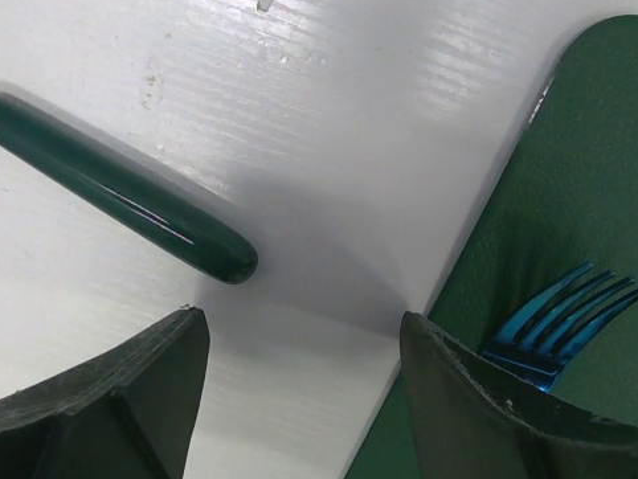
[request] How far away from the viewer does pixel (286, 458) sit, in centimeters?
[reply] 17.1 cm
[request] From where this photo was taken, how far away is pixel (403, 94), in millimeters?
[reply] 127 mm
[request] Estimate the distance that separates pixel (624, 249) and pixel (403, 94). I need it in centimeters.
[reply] 7.0 cm
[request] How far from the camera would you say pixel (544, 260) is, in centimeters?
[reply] 13.7 cm
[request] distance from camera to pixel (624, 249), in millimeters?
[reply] 134 mm
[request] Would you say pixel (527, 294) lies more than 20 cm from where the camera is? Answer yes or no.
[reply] no
